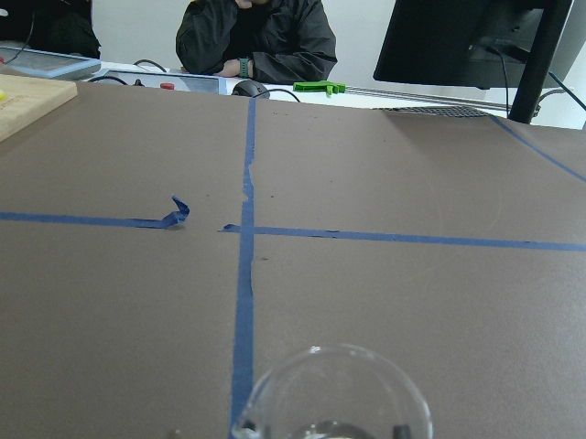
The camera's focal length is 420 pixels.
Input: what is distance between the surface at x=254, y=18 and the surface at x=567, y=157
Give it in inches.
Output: 39.6 in
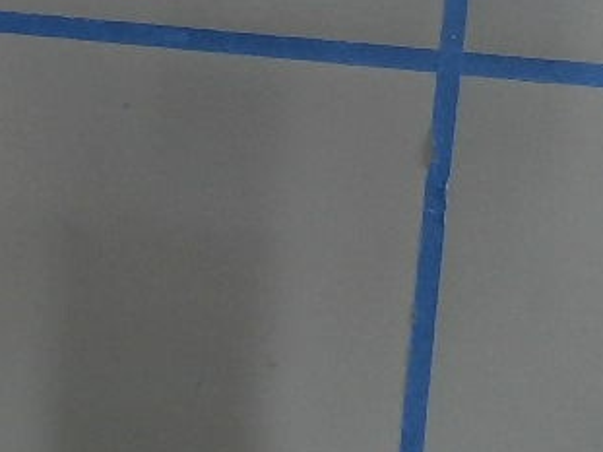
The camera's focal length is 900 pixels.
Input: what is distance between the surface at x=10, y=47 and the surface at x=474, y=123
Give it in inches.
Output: 8.3 in
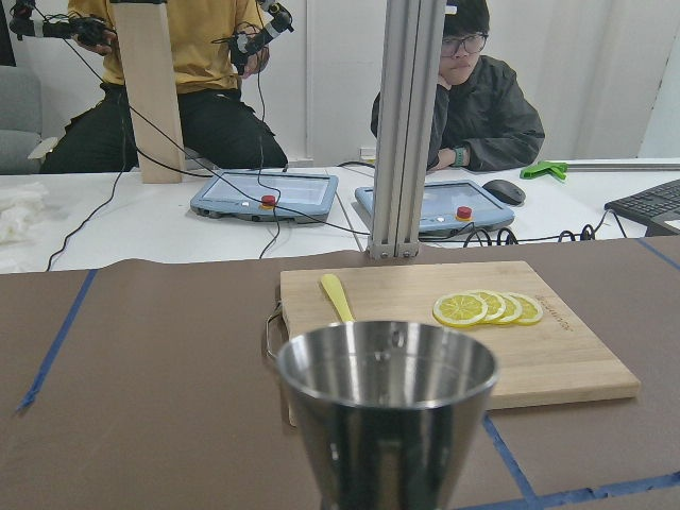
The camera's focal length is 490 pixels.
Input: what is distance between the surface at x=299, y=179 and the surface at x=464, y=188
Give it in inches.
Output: 15.3 in
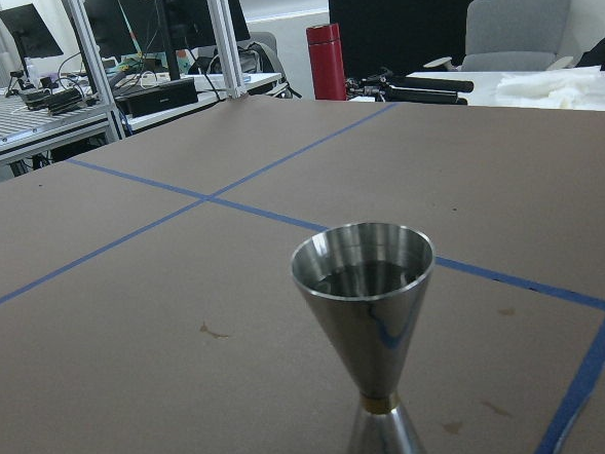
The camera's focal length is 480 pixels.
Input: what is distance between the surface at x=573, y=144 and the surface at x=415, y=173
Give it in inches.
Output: 6.8 in
